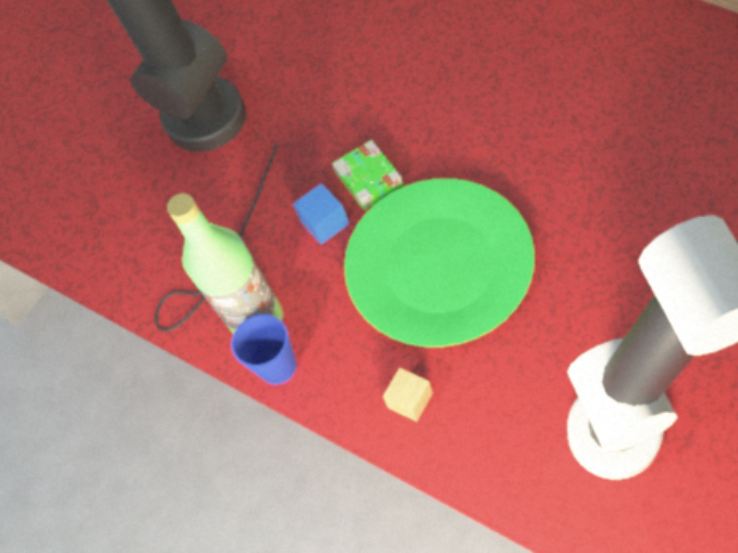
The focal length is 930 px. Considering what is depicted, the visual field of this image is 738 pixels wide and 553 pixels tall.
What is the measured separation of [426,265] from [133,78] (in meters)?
0.498

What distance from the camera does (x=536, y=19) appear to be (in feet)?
4.923

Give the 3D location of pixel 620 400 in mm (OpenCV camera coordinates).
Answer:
(273, 135, 987)

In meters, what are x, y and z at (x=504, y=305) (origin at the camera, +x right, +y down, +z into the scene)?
(0.185, 0.039, 1.259)

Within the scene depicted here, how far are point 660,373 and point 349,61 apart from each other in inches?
32.27

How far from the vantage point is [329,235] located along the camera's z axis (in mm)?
1368

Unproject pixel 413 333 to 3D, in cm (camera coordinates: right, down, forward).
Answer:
(6.1, 7.8, 126.3)

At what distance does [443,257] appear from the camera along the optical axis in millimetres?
1323

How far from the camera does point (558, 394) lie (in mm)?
1204

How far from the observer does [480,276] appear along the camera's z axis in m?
1.298

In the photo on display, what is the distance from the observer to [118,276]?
1.406 meters

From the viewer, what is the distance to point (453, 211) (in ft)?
4.434

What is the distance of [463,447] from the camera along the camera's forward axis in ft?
3.922

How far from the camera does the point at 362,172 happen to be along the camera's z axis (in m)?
1.384
